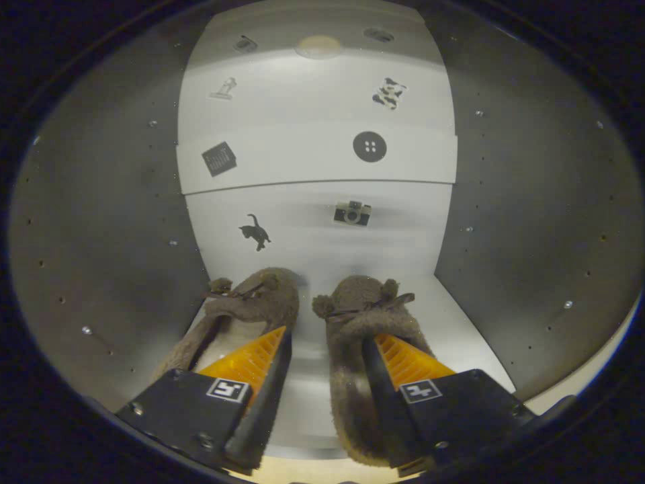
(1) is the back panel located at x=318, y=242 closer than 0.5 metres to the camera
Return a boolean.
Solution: True
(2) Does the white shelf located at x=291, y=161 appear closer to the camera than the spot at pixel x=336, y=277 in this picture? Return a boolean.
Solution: True
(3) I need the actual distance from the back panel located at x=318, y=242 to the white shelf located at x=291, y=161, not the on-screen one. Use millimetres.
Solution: I'd say 111 millimetres.
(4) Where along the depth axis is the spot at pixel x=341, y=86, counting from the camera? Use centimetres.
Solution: Close to 17.5 centimetres.
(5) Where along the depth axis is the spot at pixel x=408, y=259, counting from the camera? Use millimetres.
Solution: Somewhere near 270 millimetres.
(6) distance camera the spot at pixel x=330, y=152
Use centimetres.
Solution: Approximately 21.0 centimetres.
